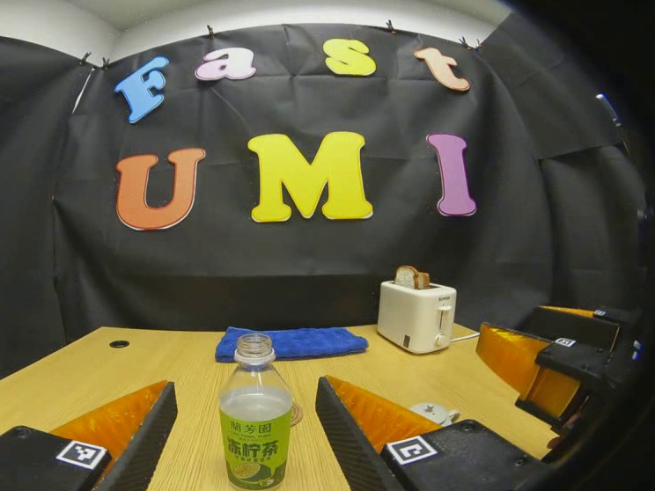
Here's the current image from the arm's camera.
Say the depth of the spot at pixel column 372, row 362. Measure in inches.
17.2 in
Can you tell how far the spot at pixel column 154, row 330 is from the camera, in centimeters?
53.2 cm
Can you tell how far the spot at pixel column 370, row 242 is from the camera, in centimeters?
63.0 cm
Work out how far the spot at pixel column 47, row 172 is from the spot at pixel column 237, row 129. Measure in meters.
0.564 m
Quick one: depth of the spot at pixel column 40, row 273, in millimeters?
413 mm
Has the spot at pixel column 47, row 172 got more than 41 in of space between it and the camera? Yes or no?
No
